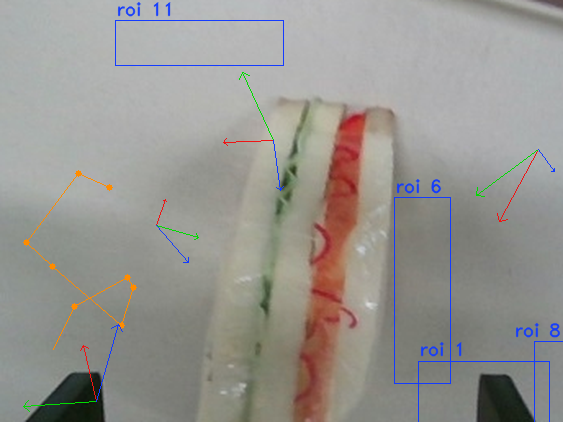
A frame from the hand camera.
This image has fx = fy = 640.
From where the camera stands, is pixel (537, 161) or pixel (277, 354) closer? pixel (277, 354)
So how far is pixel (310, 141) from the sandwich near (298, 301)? Approximately 59 mm.
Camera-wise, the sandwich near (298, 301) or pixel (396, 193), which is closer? The nearer one is the sandwich near (298, 301).
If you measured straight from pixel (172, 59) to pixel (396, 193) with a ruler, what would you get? Around 103 mm, point to point.
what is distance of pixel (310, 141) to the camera Roughly 227 mm.
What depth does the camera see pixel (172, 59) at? Depth: 248 mm.
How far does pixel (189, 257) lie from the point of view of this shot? Looks like 269 mm.
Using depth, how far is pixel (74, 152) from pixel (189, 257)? The distance is about 62 mm.
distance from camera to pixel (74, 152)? The depth is 261 mm.
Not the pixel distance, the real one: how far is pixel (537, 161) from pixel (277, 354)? About 131 mm, straight-line.
